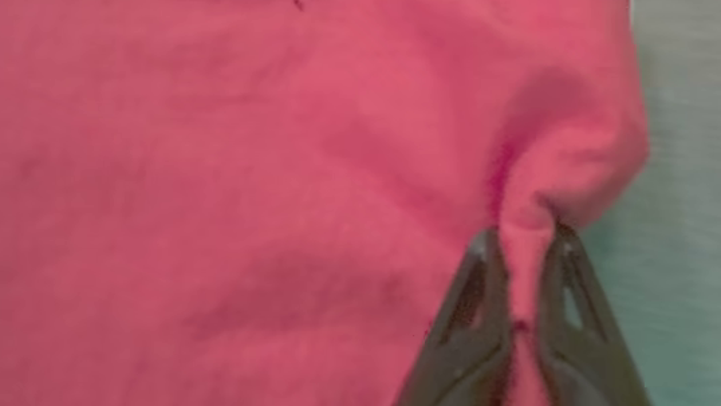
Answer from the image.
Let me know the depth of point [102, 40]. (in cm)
Point [102, 40] sits about 17.5 cm away.
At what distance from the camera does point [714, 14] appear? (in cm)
It's about 17.0 cm away.
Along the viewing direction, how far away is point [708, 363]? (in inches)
I'd say 5.1 in.
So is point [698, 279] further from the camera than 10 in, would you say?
no
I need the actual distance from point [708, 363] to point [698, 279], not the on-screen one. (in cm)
My estimate is 1.9 cm.
